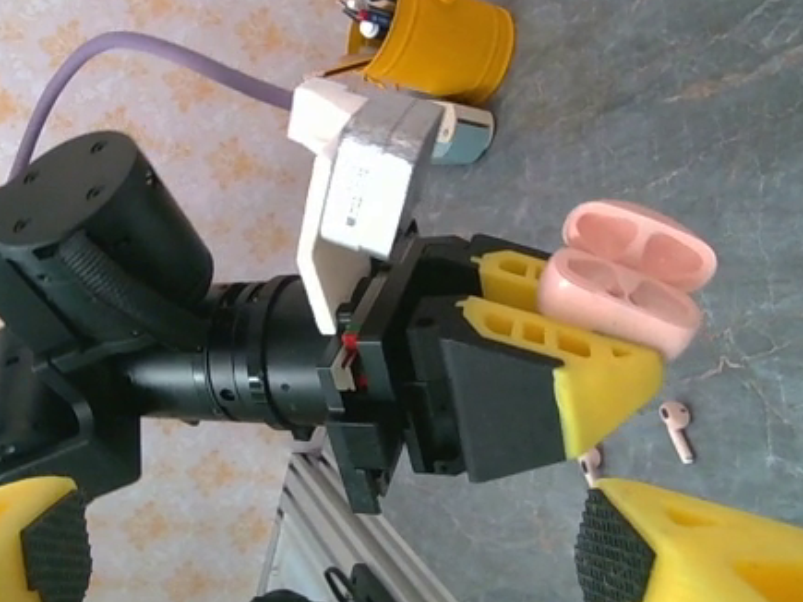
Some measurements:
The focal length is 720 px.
### Horizontally in the image, which side of the gripper is the pale pink charging case at x=628, y=235 on?
A) right B) left
A

### Does the gripper move toward the pale pink earbud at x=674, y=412 when it travels right?
A) Yes B) No
A

### Compared with the pale pink charging case at x=628, y=235, is the pale pink earbud down or up in the picture?
A) up B) down
B

### With respect to the camera, is the pale pink earbud moved farther or closer when it's brought to the pale pink charging case at x=628, y=235?
A) closer B) farther
A

